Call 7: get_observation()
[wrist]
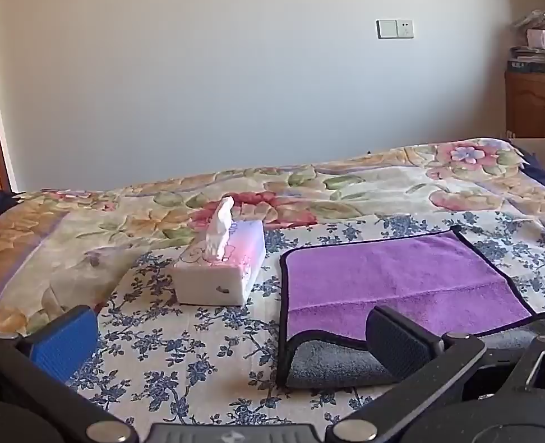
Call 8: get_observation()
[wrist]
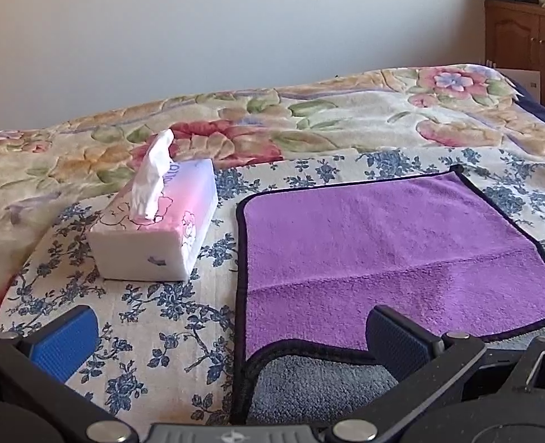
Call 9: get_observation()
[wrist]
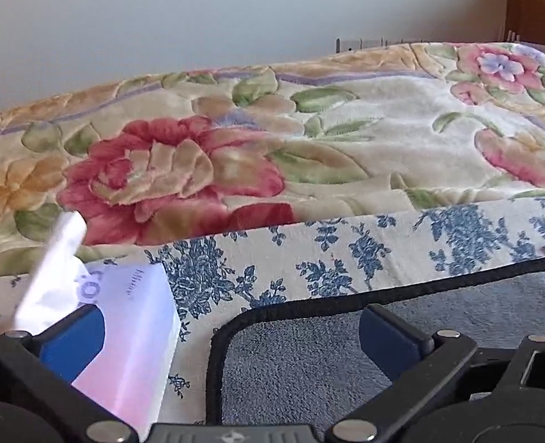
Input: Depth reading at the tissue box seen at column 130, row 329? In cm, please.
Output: Somewhere near 19.7 cm.
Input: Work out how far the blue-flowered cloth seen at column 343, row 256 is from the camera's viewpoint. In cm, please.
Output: Its depth is about 31.3 cm.
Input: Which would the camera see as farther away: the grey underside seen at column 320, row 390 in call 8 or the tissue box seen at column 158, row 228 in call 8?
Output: The tissue box, it's more distant.
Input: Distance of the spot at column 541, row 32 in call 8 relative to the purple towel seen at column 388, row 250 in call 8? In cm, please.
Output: About 147.9 cm apart.
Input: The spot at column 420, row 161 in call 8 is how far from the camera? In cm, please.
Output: Its depth is about 54.8 cm.
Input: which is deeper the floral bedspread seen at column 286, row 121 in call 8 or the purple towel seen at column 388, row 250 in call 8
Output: It would be the floral bedspread.
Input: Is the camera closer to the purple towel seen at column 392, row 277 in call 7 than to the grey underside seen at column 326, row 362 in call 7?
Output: no
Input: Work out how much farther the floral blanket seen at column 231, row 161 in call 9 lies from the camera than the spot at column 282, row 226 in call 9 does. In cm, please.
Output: The gap is 13.3 cm.
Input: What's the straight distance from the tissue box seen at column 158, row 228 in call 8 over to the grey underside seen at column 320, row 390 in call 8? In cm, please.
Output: Just about 19.0 cm.
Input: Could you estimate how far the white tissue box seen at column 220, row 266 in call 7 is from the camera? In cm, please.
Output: The white tissue box seen at column 220, row 266 in call 7 sits about 48.4 cm away.
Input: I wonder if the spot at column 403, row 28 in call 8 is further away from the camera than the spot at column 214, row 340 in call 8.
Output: yes
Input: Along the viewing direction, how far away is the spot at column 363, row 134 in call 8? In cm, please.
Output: 69.0 cm, roughly.
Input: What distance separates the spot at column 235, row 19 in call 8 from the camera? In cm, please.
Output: Looks like 149.3 cm.
